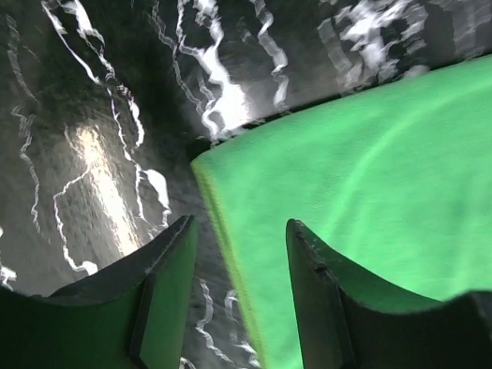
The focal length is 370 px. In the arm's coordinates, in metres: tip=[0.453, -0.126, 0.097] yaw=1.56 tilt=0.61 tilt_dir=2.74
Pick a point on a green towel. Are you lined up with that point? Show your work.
Green towel: pixel (416, 174)
Where the gripper would land if lowered vertically: (208, 172)
Offset right in the image ≈ 0.153 m
Offset up in the image ≈ -0.011 m
Image right, in the arm's axes = (cos(yaw), sin(yaw)) = (cos(1.56), sin(1.56)) = (0.011, 1.000)
Image up, in the arm's axes = (-sin(yaw), cos(yaw)) = (-1.000, 0.011)
Move = offset right × image right + offset up × image up = 0.153 × (0.011, 1.000) + (-0.011) × (-1.000, 0.011) = (0.013, 0.153) m
Target = tip + move = (0.453, -0.126) + (0.013, 0.153) = (0.466, 0.027) m
Distance to move = √(0.013² + 0.153²) = 0.154 m
Lined up (within 0.02 m)? 0.154 ≥ 0.02, so no
